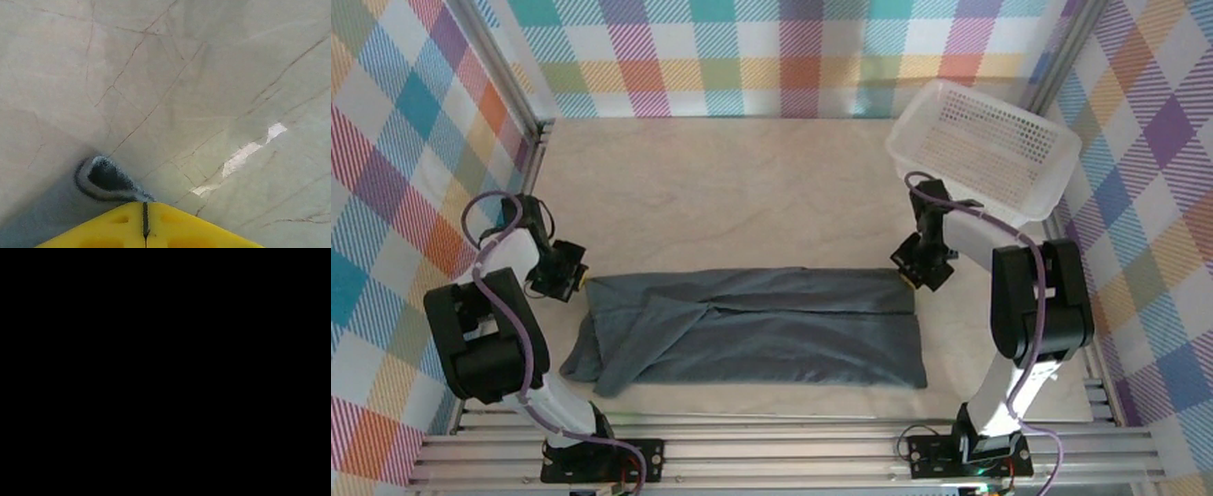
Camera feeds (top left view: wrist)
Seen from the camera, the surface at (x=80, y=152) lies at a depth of 98 millimetres.
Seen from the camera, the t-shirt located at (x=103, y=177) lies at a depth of 101 millimetres.
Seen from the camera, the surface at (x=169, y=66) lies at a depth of 83 millimetres.
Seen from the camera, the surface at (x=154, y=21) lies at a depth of 78 millimetres.
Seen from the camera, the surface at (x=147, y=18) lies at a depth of 77 millimetres.
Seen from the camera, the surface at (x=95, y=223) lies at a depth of 77 millimetres.
